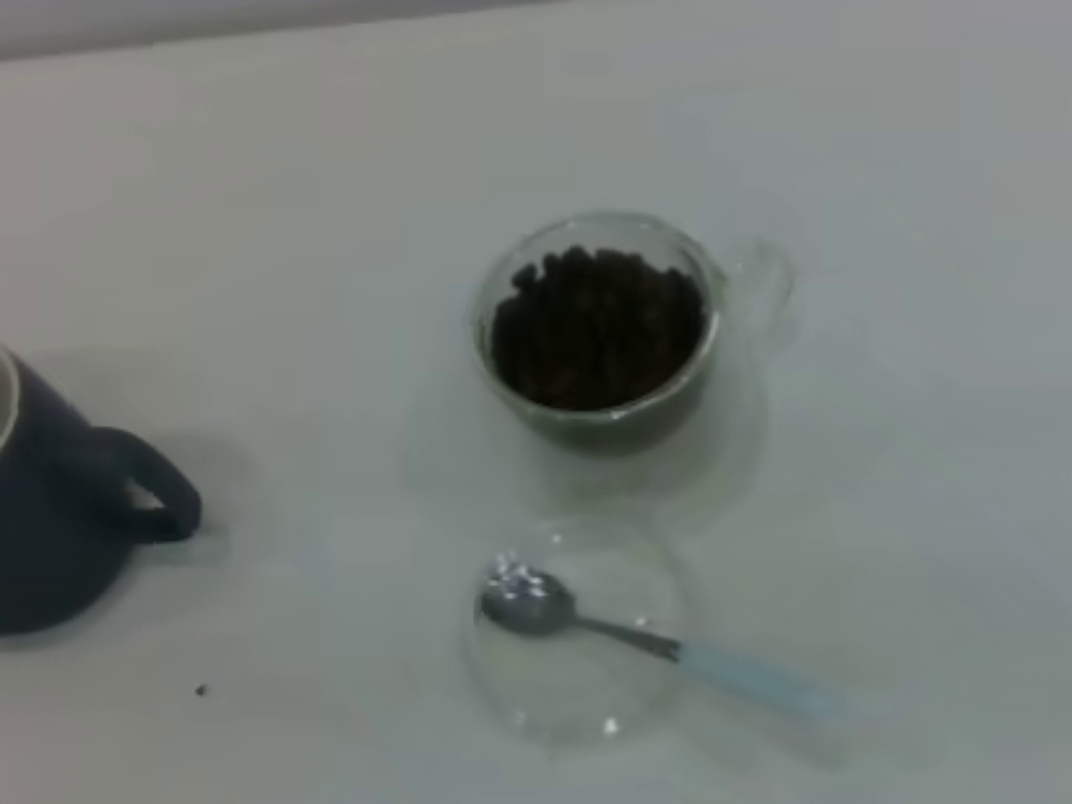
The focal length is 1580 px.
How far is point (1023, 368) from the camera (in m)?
0.584
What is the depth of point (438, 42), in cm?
70.8
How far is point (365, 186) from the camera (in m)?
0.676
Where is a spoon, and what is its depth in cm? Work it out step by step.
Position in the image: (529, 602)
Edges: (486, 584), (805, 718)
Apparent size = √((805 − 486)² + (718 − 584)²) = 346 px
True size ≈ 12.5 cm
Distance from the camera = focal length × true size ÷ apparent size = 1580 × 12.5 ÷ 346 = 57.1 cm
